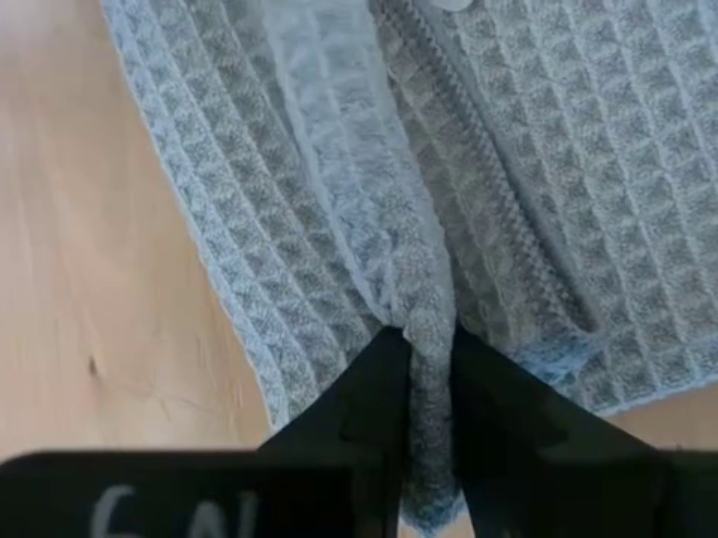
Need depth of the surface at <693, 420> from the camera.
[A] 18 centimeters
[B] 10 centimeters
B
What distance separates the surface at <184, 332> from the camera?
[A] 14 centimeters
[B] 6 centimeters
A
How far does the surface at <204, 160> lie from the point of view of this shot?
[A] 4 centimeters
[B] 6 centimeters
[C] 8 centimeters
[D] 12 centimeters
D
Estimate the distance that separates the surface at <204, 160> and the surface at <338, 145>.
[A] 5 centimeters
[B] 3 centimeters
B
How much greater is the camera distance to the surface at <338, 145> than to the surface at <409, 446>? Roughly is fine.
2 centimeters
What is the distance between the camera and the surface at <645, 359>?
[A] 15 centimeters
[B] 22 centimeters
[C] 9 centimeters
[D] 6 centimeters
C
